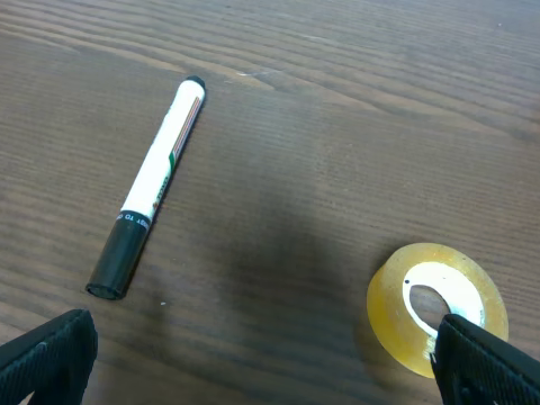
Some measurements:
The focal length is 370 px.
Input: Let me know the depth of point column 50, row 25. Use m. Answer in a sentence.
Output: Seen from the camera, point column 50, row 25 lies at a depth of 0.258 m.
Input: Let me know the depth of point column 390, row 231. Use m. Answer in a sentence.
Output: Seen from the camera, point column 390, row 231 lies at a depth of 0.195 m.
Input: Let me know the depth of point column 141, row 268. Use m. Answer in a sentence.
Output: Seen from the camera, point column 141, row 268 lies at a depth of 0.169 m.
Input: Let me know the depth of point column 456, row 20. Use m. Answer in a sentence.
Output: Seen from the camera, point column 456, row 20 lies at a depth of 0.320 m.
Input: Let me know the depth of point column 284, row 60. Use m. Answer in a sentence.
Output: Seen from the camera, point column 284, row 60 lies at a depth of 0.264 m.
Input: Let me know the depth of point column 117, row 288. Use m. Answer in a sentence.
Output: Seen from the camera, point column 117, row 288 lies at a depth of 0.154 m.
